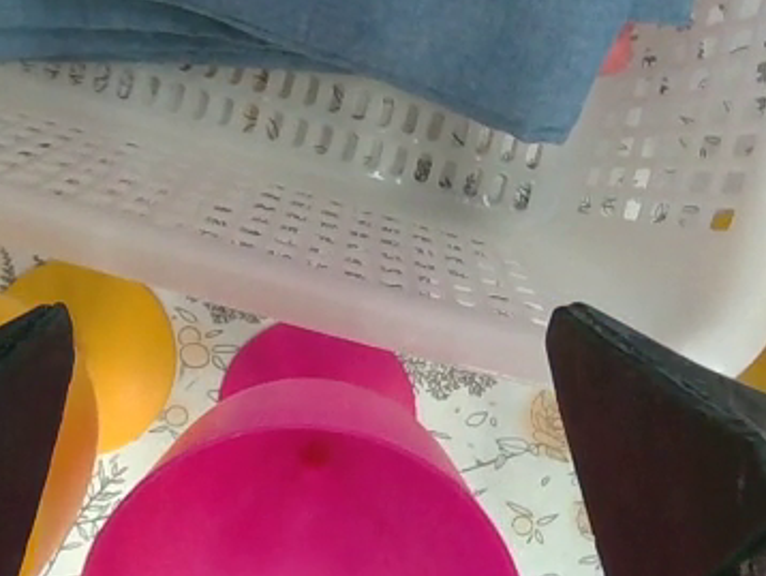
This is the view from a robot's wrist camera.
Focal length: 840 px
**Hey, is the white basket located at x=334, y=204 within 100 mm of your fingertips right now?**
no

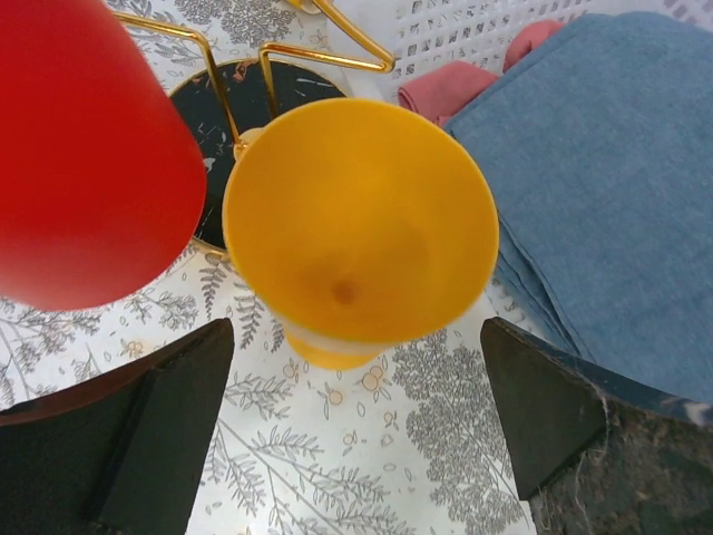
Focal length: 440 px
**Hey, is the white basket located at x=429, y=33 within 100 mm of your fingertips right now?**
no

